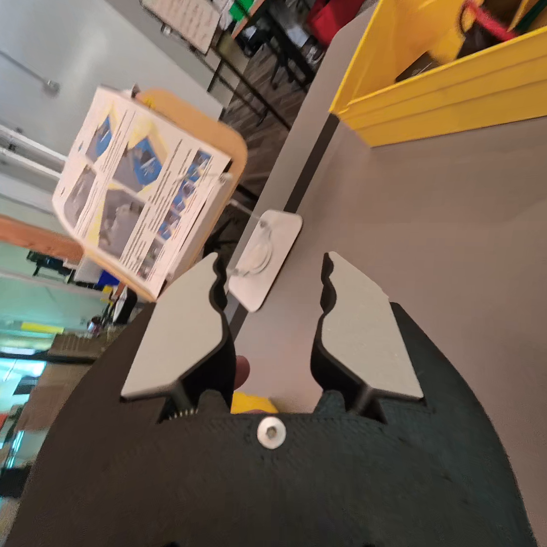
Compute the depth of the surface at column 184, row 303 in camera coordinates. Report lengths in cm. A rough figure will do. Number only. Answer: 9
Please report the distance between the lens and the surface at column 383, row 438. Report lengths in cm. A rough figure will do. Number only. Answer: 5
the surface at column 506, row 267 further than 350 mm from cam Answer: no
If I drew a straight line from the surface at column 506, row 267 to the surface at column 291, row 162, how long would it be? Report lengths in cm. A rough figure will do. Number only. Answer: 48
